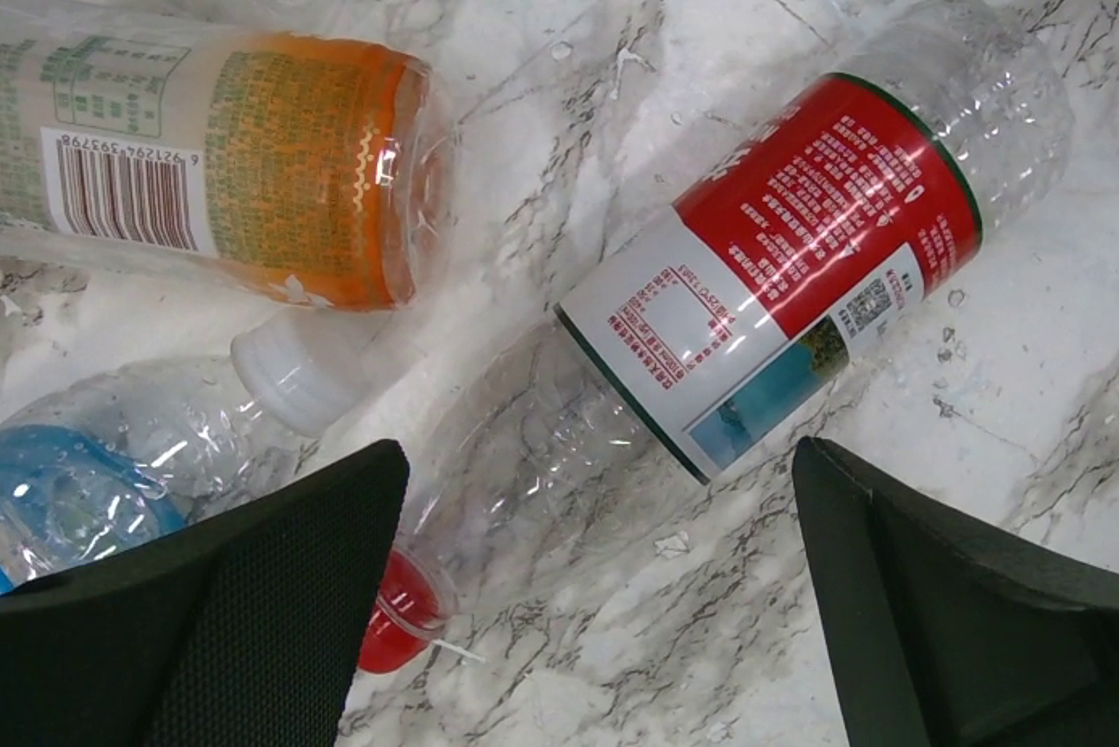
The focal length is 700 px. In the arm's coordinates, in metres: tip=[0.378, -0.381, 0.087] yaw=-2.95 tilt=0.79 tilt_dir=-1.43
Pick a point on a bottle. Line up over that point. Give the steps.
Bottle: at (850, 205)
Going straight down, the gripper lands at: (593, 408)
Offset right in the image ≈ 0.055 m
Offset up in the image ≈ 0.054 m
Image right, in the arm's axes = (cos(yaw), sin(yaw)) = (cos(-2.95), sin(-2.95)) = (-0.982, -0.190)
Image up, in the arm's axes = (-sin(yaw), cos(yaw)) = (0.190, -0.982)
Move = offset right × image right + offset up × image up = 0.055 × (-0.982, -0.190) + 0.054 × (0.190, -0.982) = (-0.044, -0.063) m
Target = tip + move = (0.378, -0.381) + (-0.044, -0.063) = (0.334, -0.444) m
Distance to move = √((-0.044)² + (-0.063)²) = 0.077 m
Lined up before the move (within 0.02 m)? 0.077 ≥ 0.02, so no
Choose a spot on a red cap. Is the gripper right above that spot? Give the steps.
Red cap: at (405, 617)
Going straight down, the gripper lands at: (593, 408)
Offset right in the image ≈ -0.052 m
Offset up in the image ≈ -0.052 m
Image right, in the arm's axes = (cos(yaw), sin(yaw)) = (cos(-2.95), sin(-2.95)) = (-0.982, -0.190)
Image up, in the arm's axes = (-sin(yaw), cos(yaw)) = (0.190, -0.982)
Move = offset right × image right + offset up × image up = -0.052 × (-0.982, -0.190) + (-0.052) × (0.190, -0.982) = (0.041, 0.061) m
Target = tip + move = (0.378, -0.381) + (0.041, 0.061) = (0.419, -0.320) m
Distance to move = √(0.041² + 0.061²) = 0.073 m
Lined up (within 0.02 m)? 0.073 ≥ 0.02, so no
